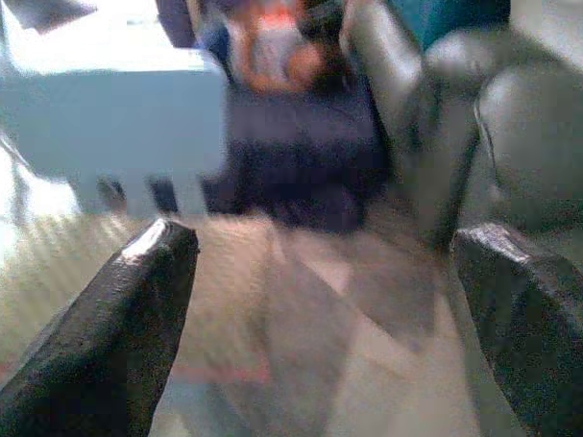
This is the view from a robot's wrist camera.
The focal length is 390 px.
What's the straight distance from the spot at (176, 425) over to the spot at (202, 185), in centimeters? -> 51.9 centimeters
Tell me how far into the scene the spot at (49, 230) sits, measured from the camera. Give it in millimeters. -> 631 millimeters
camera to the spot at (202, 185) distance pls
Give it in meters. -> 0.660 meters
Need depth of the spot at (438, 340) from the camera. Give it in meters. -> 0.891 meters
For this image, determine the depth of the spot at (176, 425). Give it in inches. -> 32.3 inches
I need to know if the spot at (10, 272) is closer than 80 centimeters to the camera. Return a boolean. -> True
